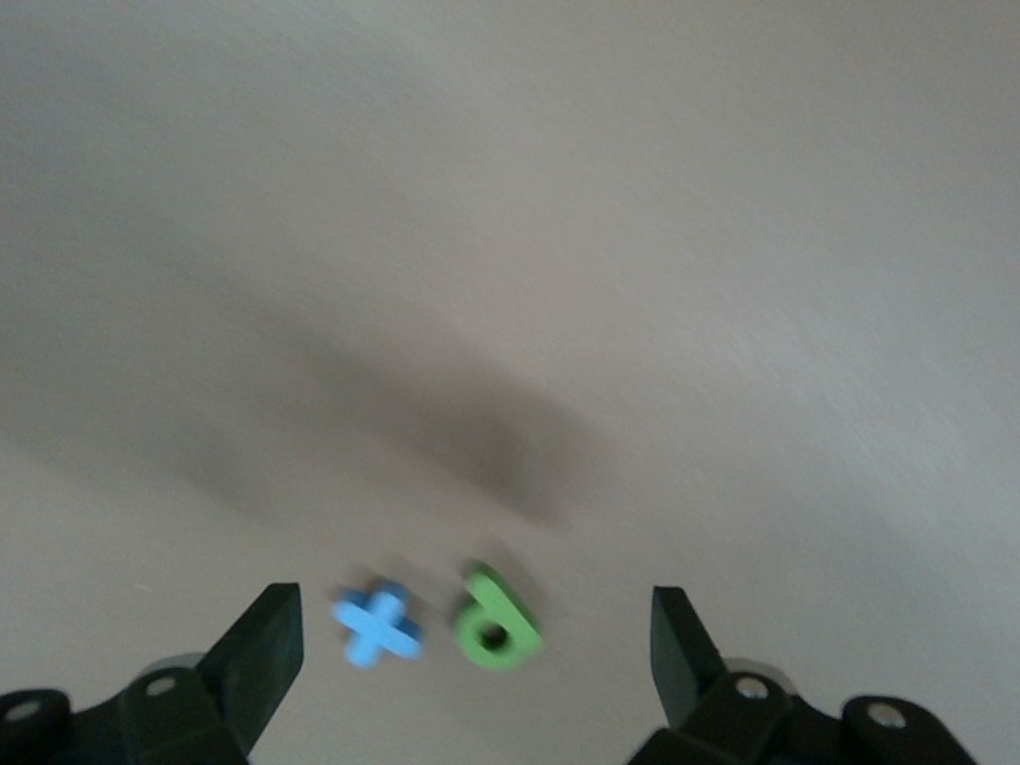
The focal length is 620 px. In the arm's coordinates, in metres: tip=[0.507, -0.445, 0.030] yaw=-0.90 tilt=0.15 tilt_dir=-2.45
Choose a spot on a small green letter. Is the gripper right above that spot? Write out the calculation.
Small green letter: pixel (498, 633)
Spot straight below the gripper: (482, 552)
Offset right in the image ≈ 0.004 m
Offset up in the image ≈ -0.029 m
Image right, in the arm's axes = (cos(yaw), sin(yaw)) = (cos(-0.90), sin(-0.90)) = (0.622, -0.783)
Image up, in the arm's axes = (-sin(yaw), cos(yaw)) = (0.783, 0.622)
Move = offset right · image right + offset up · image up = 0.004 · (0.622, -0.783) + (-0.029) · (0.783, 0.622) = (-0.020, -0.021) m
Target = tip + move = (0.507, -0.445) + (-0.020, -0.021) = (0.487, -0.466) m
Distance to move = √((-0.020)² + (-0.021)²) = 0.029 m
Lined up (within 0.02 m)? 0.029 ≥ 0.02, so no
